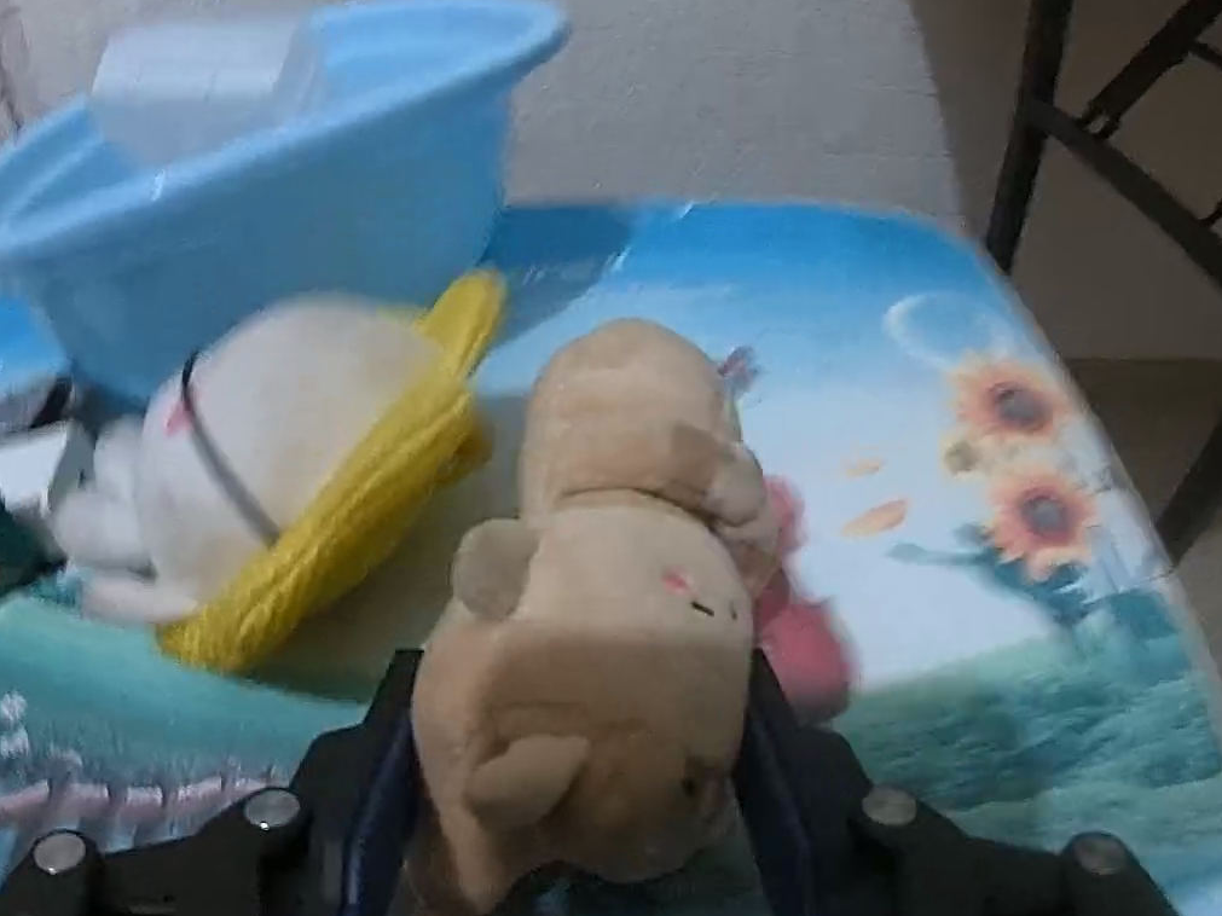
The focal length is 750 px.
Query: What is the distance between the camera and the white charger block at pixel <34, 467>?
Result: 7.2 inches, roughly.
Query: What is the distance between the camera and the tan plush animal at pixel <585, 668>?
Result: 3.6 inches, roughly.
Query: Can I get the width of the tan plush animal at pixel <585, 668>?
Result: Something like 1.7 inches.
